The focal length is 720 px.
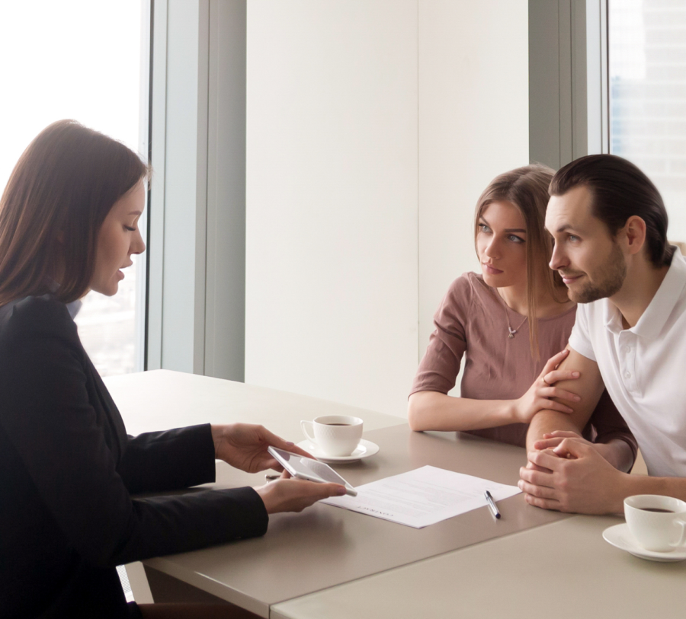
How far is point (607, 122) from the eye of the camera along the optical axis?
2.83m

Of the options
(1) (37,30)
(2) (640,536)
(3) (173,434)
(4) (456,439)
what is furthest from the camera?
(1) (37,30)

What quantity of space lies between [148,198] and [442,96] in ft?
4.76

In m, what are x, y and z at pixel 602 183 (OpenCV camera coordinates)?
(0.52, -0.25, 1.46)

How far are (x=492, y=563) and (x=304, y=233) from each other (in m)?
2.65

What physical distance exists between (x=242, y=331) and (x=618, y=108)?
1979mm

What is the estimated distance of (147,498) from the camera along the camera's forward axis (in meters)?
1.13

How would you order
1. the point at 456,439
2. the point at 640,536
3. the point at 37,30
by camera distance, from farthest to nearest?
the point at 37,30 → the point at 456,439 → the point at 640,536

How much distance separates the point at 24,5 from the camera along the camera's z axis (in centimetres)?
281

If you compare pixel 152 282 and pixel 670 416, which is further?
pixel 152 282

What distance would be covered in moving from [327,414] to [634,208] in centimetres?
82

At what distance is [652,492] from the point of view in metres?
1.10

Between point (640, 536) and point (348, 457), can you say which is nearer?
point (640, 536)

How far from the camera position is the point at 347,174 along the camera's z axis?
335 cm

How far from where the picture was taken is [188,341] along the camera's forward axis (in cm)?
339

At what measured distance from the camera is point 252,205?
11.5ft

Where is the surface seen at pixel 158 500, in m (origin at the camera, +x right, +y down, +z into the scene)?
(-0.26, 0.27, 1.00)

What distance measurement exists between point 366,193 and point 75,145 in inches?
92.9

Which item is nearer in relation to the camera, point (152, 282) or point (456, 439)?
point (456, 439)

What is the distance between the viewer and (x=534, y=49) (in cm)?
284

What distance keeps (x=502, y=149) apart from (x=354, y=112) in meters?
0.76

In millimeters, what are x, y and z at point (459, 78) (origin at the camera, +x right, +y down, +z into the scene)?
(505, -1006, 3131)

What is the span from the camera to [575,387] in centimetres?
153
